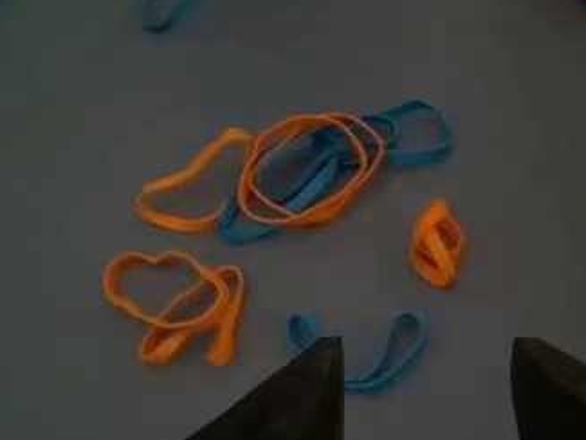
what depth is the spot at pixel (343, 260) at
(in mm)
266 millimetres.
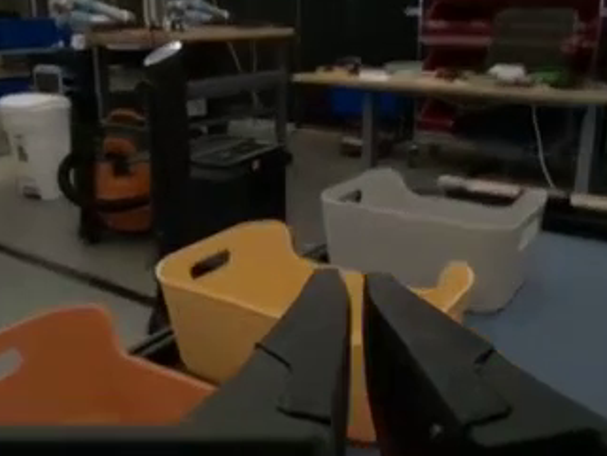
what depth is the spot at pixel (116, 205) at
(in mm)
2933 millimetres.
